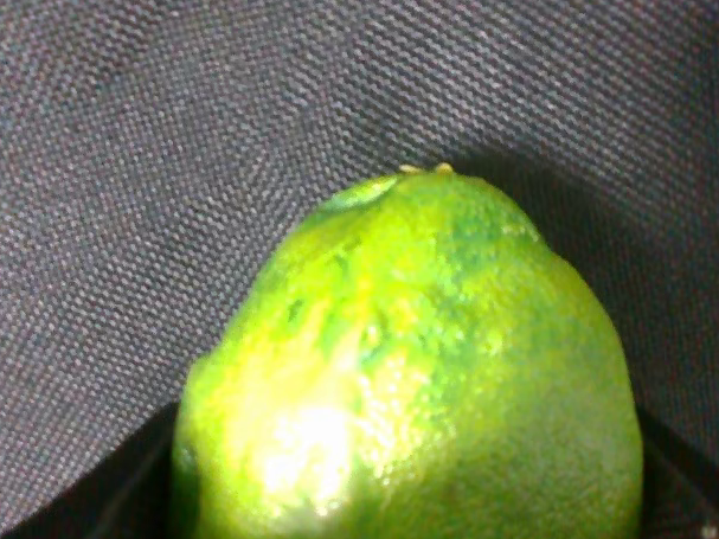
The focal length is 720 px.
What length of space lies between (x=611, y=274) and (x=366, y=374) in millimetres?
82

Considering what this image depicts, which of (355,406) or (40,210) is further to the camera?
(40,210)

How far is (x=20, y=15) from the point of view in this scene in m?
0.126

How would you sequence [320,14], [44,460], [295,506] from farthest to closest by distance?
[44,460]
[320,14]
[295,506]

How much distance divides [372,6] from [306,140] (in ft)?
0.085

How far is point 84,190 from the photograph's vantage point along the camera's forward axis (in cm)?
13.6

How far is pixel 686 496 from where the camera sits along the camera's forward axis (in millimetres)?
80

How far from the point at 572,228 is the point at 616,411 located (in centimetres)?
6.0

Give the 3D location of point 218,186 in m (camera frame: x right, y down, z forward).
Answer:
(-0.026, -0.016, 0.136)

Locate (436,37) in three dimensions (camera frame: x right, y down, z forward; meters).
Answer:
(0.014, -0.041, 0.127)

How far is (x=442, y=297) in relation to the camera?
0.079 metres

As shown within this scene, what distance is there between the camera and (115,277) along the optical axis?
14.1 cm

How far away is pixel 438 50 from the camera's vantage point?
0.419 feet

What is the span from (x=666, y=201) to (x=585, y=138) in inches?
0.80

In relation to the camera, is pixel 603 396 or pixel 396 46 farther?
pixel 396 46

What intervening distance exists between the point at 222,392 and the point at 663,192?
94 millimetres

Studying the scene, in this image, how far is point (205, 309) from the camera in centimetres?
14.4

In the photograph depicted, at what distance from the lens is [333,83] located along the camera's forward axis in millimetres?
130

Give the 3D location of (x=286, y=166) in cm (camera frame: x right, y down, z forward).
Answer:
(-1.4, -1.9, 13.4)

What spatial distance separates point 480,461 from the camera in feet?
0.244

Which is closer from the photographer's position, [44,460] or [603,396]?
[603,396]

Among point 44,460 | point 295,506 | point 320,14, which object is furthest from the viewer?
point 44,460

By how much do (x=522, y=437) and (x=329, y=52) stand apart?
8.0cm
